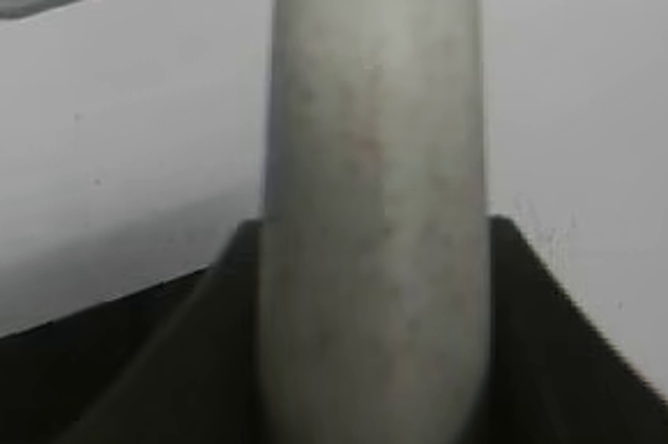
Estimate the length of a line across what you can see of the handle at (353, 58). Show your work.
Real size ≈ 1.7 cm
Edge pixels: (272, 58), (480, 58)
Apparent size = 480 - 272 = 208 px
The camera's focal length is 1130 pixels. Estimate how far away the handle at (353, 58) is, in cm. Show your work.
Depth = focal length * real size / apparent size = 1130 * 1.7 / 208 = 9.2 cm
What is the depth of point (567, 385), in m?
0.085
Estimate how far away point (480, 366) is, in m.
0.093
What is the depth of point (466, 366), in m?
0.091
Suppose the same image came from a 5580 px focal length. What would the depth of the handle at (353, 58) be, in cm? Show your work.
Depth = focal length * real size / apparent size = 5580 * 1.7 / 208 = 45.6 cm
